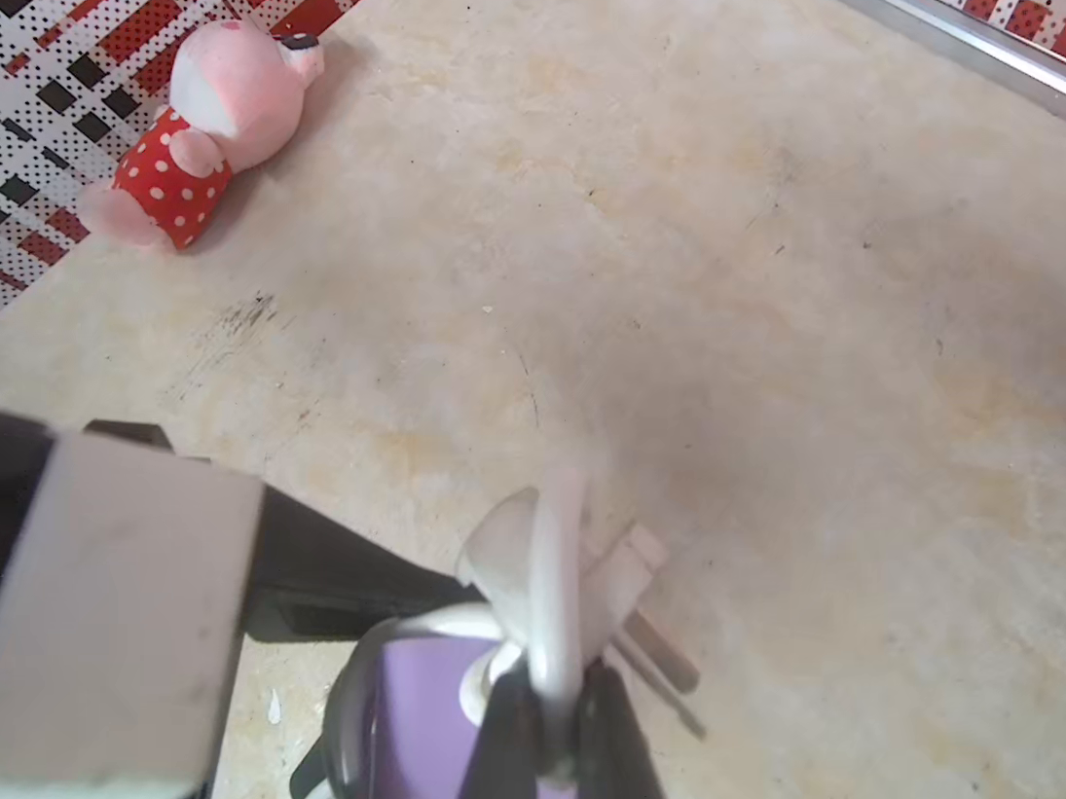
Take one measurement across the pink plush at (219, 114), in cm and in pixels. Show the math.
Actual size: about 17.2 cm
Endpoints: (132, 243), (271, 38)
Size in pixels = sqrt((271 - 132)^2 + (243 - 38)^2) = 248 px
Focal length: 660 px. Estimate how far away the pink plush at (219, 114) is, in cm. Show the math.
Depth = focal length * actual size / size in pixels = 660 * 17.2 / 248 = 45.8 cm
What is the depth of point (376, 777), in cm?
13.1
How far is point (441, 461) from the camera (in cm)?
39.9
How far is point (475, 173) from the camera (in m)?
0.479
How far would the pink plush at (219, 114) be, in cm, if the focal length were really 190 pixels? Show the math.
Depth = focal length * actual size / size in pixels = 190 * 17.2 / 248 = 13.2 cm
